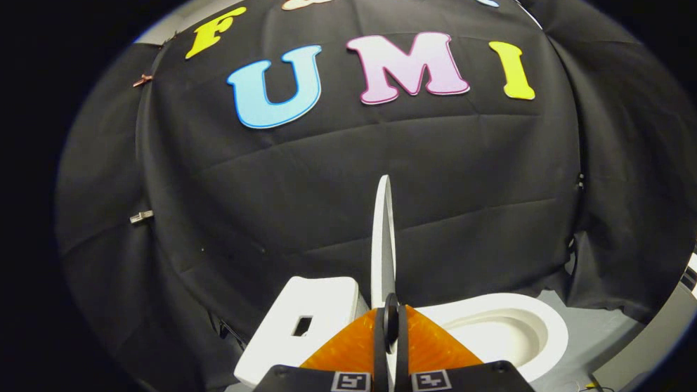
How far into the scene is the white tank @ (298, 333), counting from the camera? Answer in a sentence. In camera coordinates, the white tank @ (298, 333) has a depth of 13.2 inches.
Please report the distance between the lens and the black cloth wall @ (470, 189). Answer in a sentence. The black cloth wall @ (470, 189) has a depth from the camera of 27.1 inches.
How far off is the toilet bowl @ (505, 333) from whoever took this picture? Tell me briefly. The depth of the toilet bowl @ (505, 333) is 16.6 inches.
depth from camera for the point at (585, 238)
Answer in a sentence. From the lens, the point at (585, 238) is about 25.1 inches away.
Quick one: depth of the point at (431, 123)? Answer in a sentence. The distance between the camera and the point at (431, 123) comes out to 25.6 inches.
Based on this photo, what's the distance between the toilet bowl @ (505, 333) and the black cloth wall @ (470, 189)? Answer in a sentence. The distance from the toilet bowl @ (505, 333) to the black cloth wall @ (470, 189) is 21.5 inches.
